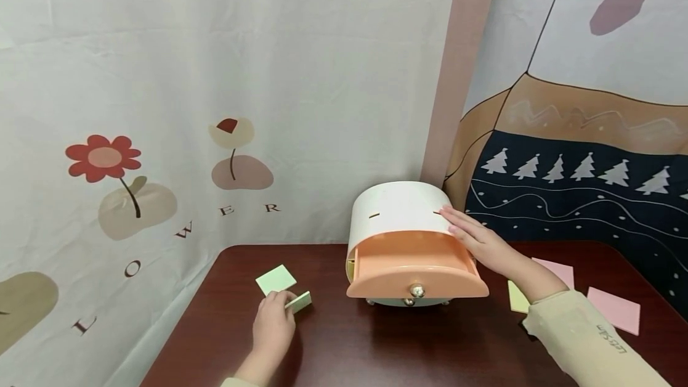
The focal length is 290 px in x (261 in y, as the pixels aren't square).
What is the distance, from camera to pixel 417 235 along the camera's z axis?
56.2 cm

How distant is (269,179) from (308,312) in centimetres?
33.9

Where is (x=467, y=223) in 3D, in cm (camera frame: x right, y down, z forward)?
(20.6, 5.5, 49.0)

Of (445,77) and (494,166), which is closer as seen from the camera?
(445,77)

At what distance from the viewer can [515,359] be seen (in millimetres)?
519

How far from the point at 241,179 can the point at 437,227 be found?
1.461 ft

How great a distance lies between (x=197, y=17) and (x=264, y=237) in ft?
1.885

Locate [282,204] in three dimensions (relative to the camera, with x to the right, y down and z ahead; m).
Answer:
(-0.153, 0.031, 0.723)

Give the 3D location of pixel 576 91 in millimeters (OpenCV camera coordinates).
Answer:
(408, -199, 507)

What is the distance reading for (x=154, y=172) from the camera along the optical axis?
565 millimetres

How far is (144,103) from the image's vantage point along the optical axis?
501mm

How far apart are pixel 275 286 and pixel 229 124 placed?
16.57 inches

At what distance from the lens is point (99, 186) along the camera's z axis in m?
0.515

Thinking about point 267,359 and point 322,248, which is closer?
point 267,359

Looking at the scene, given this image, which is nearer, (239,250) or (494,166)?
(494,166)

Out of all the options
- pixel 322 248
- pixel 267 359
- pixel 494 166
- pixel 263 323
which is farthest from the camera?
pixel 322 248

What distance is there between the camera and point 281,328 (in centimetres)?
50.1

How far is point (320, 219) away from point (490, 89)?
0.485 meters

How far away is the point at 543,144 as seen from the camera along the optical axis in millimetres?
565

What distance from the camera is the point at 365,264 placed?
0.519 metres

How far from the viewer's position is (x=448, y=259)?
51.1 centimetres

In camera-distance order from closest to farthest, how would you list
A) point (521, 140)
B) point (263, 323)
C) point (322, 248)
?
point (263, 323)
point (521, 140)
point (322, 248)

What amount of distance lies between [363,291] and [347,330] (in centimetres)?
20.2
